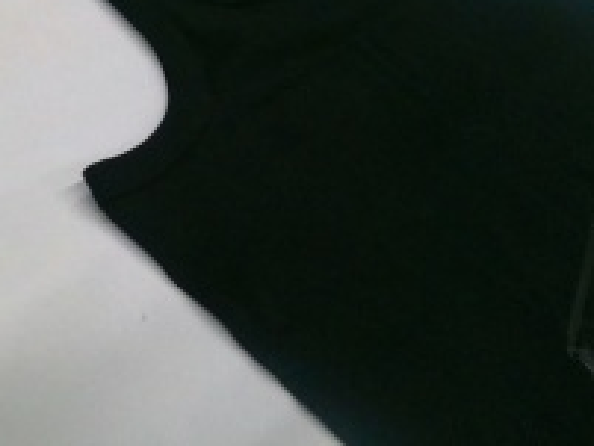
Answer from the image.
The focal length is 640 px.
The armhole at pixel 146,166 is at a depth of 263 millimetres.
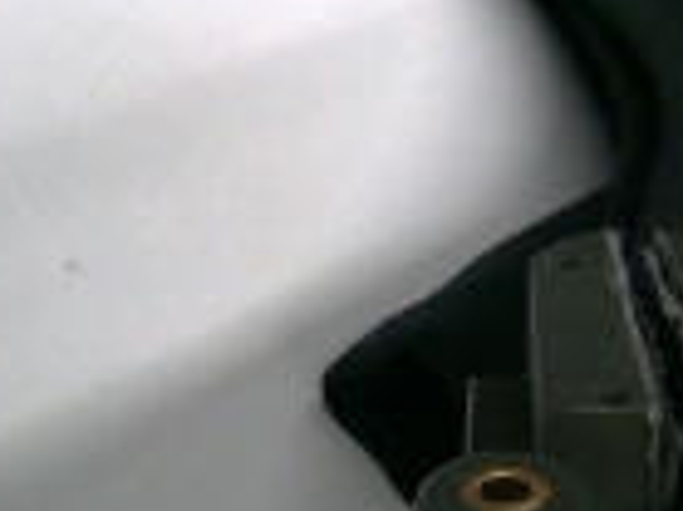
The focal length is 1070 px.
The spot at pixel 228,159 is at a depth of 173 millimetres.
